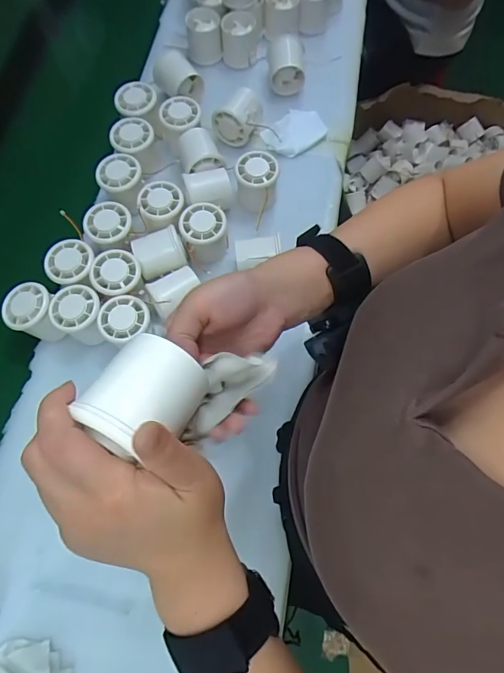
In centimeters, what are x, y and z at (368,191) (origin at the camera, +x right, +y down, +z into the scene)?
(30.6, -38.2, 107.7)

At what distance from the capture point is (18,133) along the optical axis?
1.211 metres

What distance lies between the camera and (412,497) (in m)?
0.163

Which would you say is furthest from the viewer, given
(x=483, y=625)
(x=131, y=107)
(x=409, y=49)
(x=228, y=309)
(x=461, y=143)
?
(x=461, y=143)

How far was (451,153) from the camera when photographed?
107.2cm

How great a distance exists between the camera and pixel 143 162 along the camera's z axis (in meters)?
0.530

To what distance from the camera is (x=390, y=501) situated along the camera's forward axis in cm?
16.9

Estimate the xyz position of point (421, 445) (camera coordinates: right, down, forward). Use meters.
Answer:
(0.071, 0.045, 0.171)

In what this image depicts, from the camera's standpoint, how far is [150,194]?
0.499 meters

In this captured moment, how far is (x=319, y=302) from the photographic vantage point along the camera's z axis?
0.973 ft

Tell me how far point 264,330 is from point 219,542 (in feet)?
0.432

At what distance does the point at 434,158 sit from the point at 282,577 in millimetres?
1072

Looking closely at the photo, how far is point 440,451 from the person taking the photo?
0.164m

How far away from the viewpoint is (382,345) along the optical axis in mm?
211

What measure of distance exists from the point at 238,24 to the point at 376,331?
61.3cm

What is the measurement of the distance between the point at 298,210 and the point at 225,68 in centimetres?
26.0

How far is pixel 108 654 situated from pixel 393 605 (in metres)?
0.375

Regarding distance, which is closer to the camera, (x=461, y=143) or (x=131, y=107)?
(x=131, y=107)

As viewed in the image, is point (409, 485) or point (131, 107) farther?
point (131, 107)

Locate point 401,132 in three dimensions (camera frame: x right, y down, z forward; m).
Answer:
(0.400, -0.546, 1.098)

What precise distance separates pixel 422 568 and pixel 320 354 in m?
0.184

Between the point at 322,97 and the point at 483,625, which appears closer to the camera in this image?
the point at 483,625

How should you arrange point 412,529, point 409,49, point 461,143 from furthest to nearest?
point 461,143
point 409,49
point 412,529
